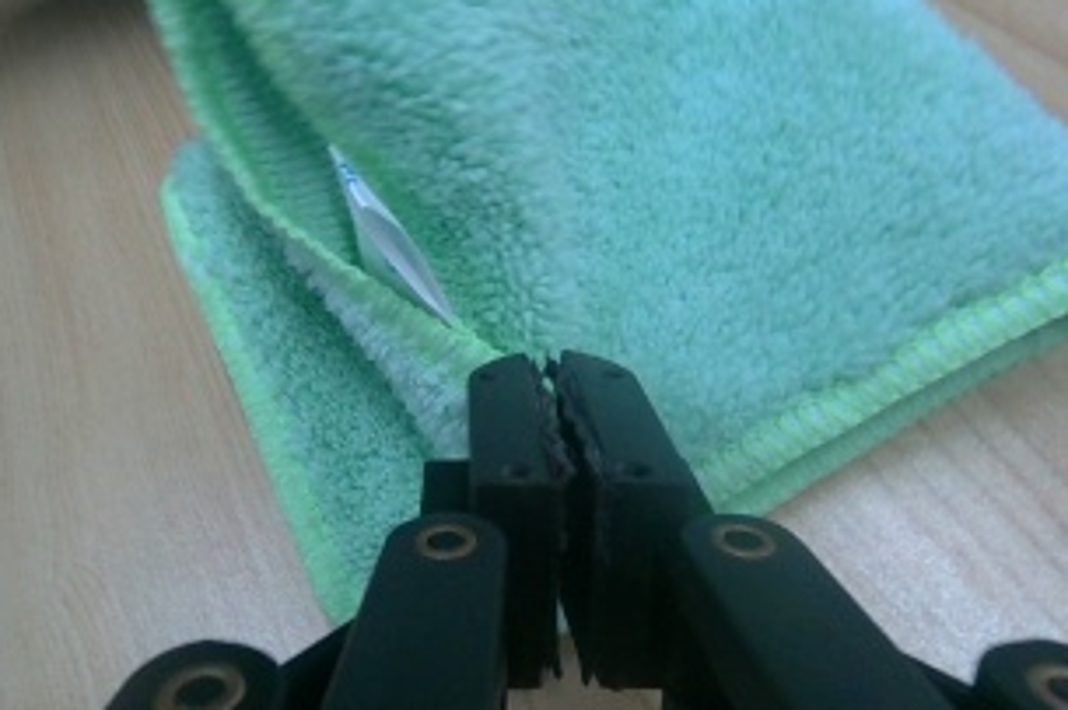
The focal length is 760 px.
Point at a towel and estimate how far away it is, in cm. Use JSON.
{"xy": [723, 183], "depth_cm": 12.9}
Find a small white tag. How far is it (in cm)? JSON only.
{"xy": [393, 260], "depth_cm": 12.5}
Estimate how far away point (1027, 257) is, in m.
0.099
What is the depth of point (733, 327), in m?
0.114
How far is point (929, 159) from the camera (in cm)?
11.4
